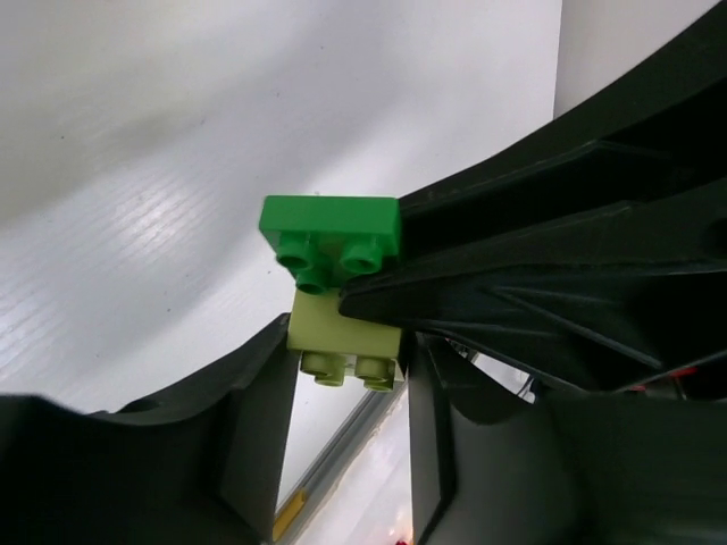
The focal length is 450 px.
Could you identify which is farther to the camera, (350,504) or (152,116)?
(350,504)

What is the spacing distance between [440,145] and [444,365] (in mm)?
303

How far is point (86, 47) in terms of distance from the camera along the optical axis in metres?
0.155

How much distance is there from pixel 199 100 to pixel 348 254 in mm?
136

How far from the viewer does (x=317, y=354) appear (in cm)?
12.9

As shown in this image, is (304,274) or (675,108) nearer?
(675,108)

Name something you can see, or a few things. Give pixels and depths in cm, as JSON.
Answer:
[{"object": "thick brick", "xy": [344, 338], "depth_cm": 12.6}, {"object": "flat brick", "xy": [329, 229], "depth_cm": 10.0}]

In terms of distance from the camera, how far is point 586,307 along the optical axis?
10.3 cm

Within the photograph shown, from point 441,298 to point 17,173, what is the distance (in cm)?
14.8

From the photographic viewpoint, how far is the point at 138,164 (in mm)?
180

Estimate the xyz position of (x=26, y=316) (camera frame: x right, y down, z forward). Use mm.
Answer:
(-125, 15, 164)

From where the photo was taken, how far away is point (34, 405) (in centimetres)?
3.4

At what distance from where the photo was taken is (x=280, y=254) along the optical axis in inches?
4.11

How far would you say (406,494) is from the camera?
21.19 inches

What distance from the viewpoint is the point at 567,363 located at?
0.391 ft

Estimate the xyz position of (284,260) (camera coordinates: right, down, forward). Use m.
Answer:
(-0.019, -0.004, 0.107)

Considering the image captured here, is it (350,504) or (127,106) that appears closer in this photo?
(127,106)

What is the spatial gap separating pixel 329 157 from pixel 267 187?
5.1cm
